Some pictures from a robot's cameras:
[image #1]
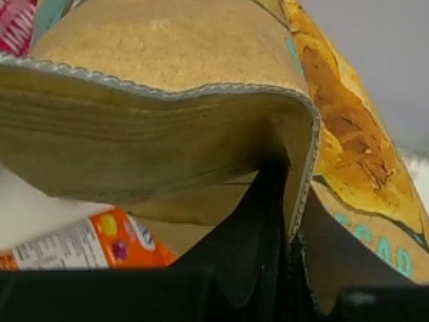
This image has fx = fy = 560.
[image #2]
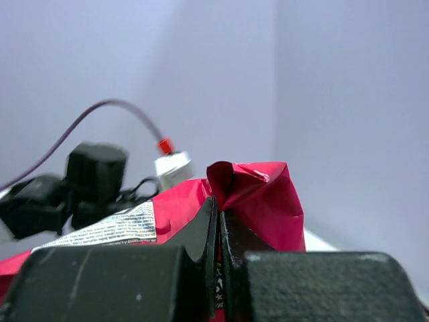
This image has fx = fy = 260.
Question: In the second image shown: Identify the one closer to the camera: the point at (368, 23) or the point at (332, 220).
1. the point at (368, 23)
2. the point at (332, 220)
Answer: 1

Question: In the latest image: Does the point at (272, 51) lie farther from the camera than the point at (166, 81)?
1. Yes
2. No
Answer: 1

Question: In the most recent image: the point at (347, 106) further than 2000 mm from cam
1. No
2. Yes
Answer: 1

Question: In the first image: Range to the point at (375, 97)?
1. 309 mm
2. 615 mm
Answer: 2

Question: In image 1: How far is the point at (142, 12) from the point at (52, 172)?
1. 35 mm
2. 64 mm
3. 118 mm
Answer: 1

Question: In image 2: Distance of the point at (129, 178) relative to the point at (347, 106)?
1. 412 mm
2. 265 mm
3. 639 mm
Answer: 3

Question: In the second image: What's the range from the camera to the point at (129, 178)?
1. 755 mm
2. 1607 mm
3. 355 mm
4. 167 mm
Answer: 1

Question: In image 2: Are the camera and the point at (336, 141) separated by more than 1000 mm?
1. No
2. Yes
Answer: 1

